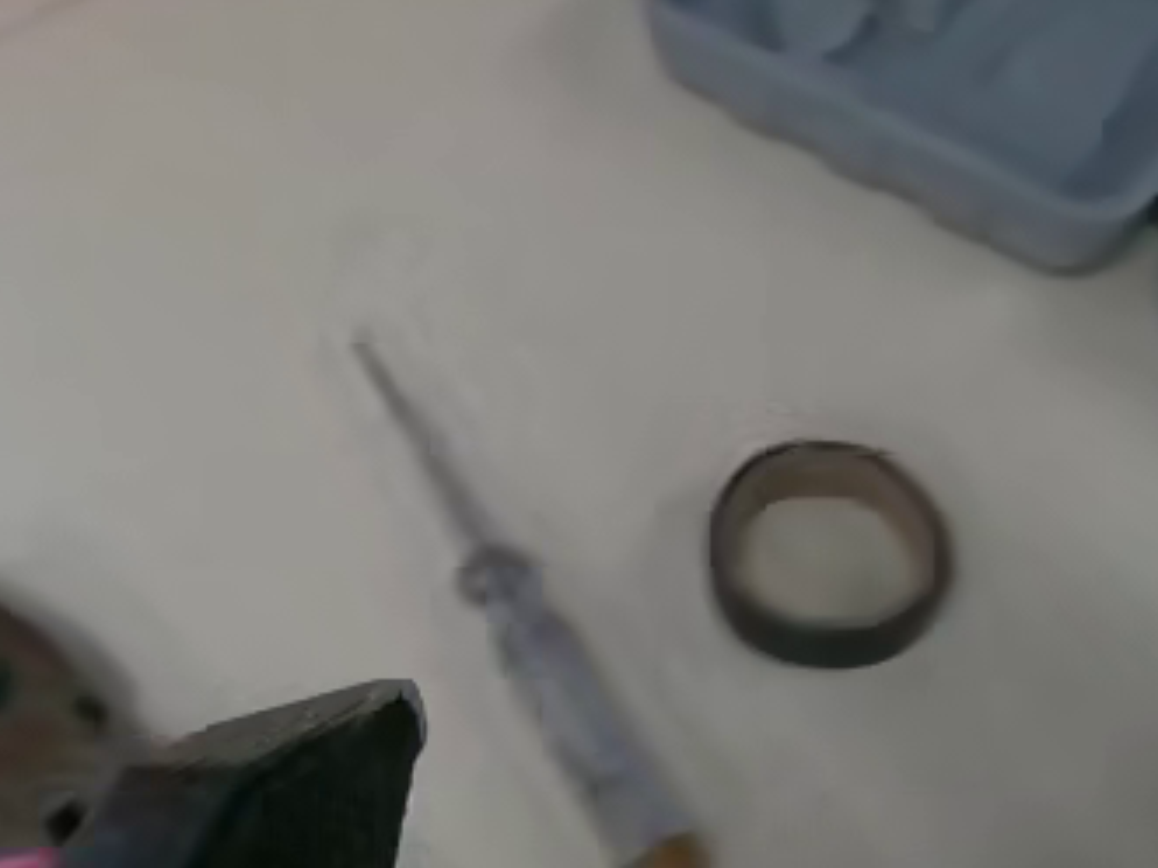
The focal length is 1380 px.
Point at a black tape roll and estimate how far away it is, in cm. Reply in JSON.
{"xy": [855, 474], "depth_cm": 25.2}
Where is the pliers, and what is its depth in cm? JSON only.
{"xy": [15, 729], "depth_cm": 21.9}
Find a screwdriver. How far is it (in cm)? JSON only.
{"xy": [652, 841], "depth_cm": 21.6}
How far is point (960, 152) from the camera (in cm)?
27.5
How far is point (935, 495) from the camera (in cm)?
25.5
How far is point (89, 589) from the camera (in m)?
0.24
